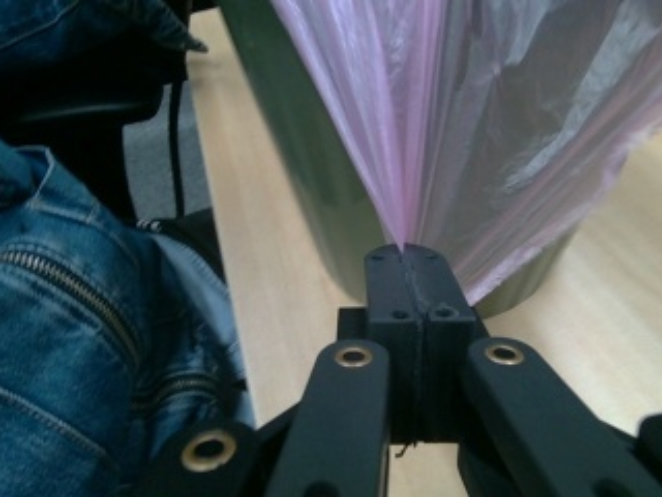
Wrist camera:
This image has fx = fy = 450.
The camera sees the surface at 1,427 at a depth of 0.198 m.
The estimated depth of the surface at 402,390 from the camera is 0.080 m.
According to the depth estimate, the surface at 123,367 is 0.240 m from the camera.
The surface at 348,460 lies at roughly 0.051 m from the camera.
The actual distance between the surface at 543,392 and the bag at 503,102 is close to 0.091 m.
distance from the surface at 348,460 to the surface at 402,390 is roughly 0.031 m
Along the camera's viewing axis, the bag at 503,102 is 0.124 m out.
